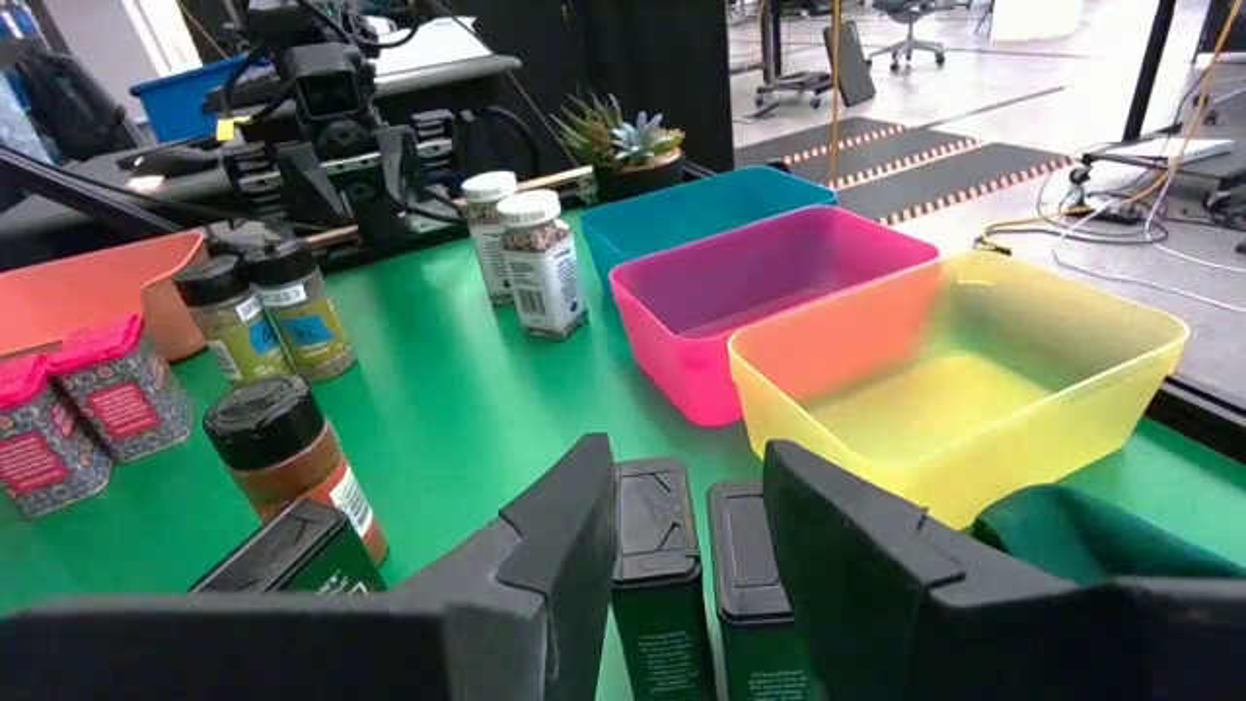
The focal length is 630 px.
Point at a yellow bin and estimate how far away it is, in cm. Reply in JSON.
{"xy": [962, 378], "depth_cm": 38.3}
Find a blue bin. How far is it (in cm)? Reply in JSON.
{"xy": [668, 217], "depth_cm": 57.2}
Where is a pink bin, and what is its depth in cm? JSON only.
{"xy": [703, 289], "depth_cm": 47.0}
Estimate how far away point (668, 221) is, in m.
0.57
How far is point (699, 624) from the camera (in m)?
0.20
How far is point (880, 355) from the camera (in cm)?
38.7
